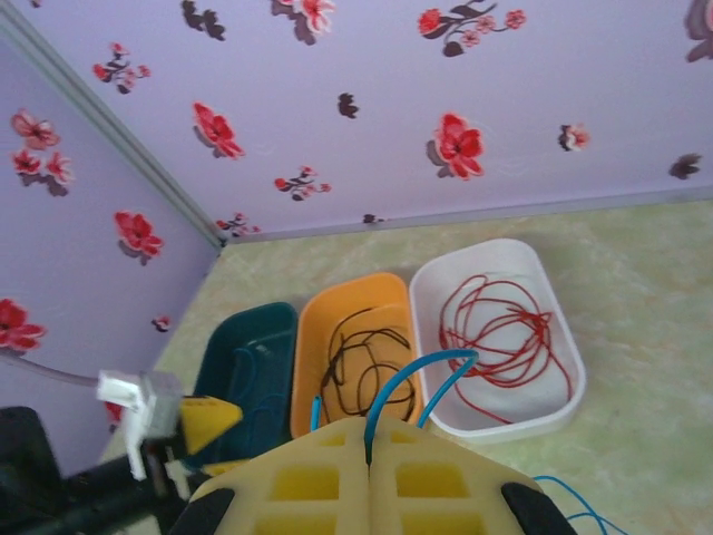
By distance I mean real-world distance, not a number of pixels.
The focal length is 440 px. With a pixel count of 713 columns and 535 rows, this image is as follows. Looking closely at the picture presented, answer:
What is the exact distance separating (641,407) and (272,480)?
48.1cm

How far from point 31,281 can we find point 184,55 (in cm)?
44.3

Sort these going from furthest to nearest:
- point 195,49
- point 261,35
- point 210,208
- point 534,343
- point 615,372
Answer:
point 210,208 → point 195,49 → point 261,35 → point 534,343 → point 615,372

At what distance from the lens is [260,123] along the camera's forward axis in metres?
0.719

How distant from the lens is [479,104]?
1.907ft

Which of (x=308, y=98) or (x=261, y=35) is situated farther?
(x=308, y=98)

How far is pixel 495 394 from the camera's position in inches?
19.67

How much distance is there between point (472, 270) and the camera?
0.592 m

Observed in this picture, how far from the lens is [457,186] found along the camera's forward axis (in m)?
0.702

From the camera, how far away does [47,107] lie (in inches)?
28.83

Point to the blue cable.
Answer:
(447, 354)

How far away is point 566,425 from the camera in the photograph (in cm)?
44.6

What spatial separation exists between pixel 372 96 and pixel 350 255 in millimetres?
271

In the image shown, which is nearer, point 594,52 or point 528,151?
point 594,52

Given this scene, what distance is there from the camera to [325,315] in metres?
0.648

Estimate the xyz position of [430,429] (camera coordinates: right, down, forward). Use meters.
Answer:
(0.083, 0.189, 0.507)

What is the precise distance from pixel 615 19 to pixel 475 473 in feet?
1.823

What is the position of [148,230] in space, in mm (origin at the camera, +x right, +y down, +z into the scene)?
(-433, -78, 886)
